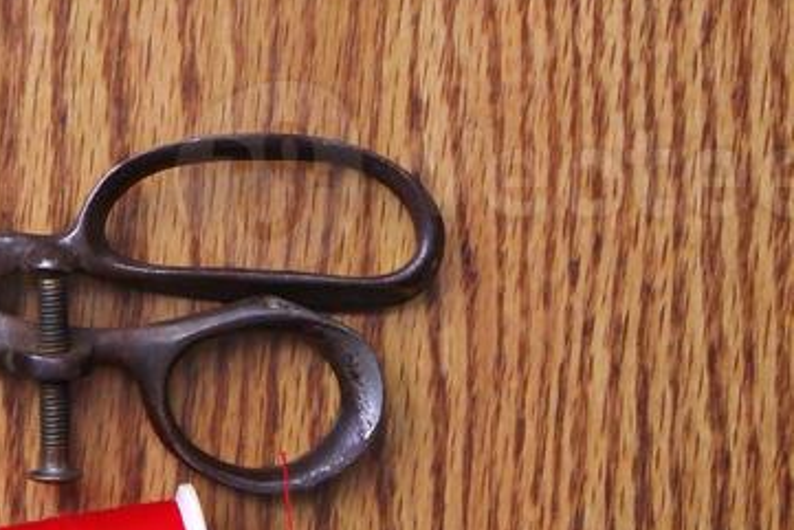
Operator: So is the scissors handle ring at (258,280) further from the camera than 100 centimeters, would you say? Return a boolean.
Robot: false
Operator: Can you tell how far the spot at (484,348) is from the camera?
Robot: ~42.6 centimeters
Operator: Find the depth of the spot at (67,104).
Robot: ~42.3 centimeters
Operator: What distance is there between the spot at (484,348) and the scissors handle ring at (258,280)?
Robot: ~4.0 centimeters
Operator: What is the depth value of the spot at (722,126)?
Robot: ~43.2 centimeters
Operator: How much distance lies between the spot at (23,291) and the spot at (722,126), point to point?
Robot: ~11.5 centimeters
